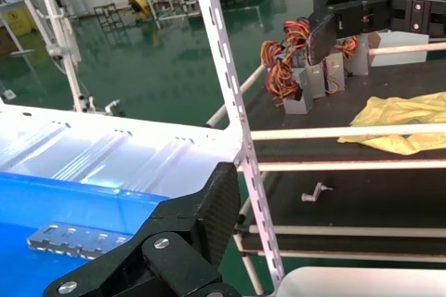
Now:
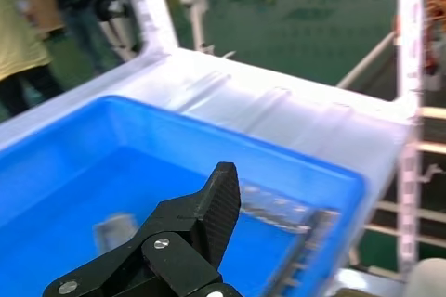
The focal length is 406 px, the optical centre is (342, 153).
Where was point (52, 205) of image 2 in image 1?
out of view
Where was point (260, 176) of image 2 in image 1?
[76, 216]
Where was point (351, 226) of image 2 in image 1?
hidden
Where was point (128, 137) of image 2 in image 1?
out of view
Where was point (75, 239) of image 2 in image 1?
out of view
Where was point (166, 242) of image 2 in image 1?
on the gripper
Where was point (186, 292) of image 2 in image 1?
on the gripper
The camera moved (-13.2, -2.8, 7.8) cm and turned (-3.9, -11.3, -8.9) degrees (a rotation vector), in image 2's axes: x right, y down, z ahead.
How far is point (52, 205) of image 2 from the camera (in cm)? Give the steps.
In image 1: out of view, so can't triangulate
Depth by eye ≈ 44.9 cm
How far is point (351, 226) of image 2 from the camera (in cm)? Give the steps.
In image 1: hidden, so can't triangulate
Depth by eye ≈ 36.8 cm
